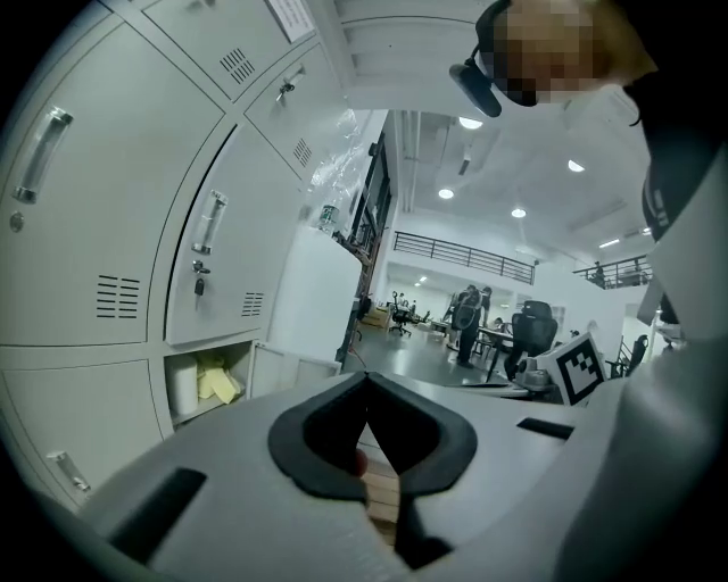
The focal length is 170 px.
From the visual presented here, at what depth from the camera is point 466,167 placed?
388.0 centimetres

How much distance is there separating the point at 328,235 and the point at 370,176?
334.5 cm

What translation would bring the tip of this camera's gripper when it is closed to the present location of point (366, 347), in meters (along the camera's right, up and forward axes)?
(0.031, -0.980, 2.799)

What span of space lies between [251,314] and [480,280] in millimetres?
6884

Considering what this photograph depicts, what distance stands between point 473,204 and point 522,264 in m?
2.968

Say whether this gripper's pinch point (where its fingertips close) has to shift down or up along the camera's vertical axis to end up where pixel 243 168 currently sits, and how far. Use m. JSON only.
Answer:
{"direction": "up", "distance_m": 0.299}

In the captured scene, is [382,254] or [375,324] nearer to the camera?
[375,324]

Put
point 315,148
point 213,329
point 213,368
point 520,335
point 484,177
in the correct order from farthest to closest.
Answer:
point 484,177, point 520,335, point 315,148, point 213,368, point 213,329

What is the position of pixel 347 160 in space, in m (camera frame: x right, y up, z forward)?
(-0.085, 0.638, 0.738)

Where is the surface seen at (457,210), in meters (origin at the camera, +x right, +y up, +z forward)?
(3.531, 2.949, 5.714)

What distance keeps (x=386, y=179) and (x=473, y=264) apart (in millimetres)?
4248

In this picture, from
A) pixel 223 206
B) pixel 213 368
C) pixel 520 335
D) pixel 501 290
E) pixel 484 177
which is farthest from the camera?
pixel 501 290

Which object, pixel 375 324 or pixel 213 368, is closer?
pixel 213 368

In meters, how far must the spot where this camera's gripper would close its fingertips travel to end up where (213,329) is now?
0.366

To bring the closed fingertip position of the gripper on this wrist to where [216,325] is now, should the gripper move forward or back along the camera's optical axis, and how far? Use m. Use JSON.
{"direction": "forward", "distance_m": 0.182}

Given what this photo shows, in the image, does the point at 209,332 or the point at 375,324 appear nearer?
the point at 209,332

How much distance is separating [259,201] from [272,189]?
5.2cm

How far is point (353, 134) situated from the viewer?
27.62 inches

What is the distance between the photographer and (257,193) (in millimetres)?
321

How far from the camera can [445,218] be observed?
19.366 ft

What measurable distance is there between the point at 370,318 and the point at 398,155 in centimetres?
449.5

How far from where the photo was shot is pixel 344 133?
621 millimetres

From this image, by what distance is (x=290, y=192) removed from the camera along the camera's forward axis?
16.74 inches

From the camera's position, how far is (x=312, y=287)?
56.1cm

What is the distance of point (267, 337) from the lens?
485 millimetres

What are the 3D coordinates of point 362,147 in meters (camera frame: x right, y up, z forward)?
(-0.014, 0.854, 0.862)

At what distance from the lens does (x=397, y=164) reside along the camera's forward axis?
4.075 meters
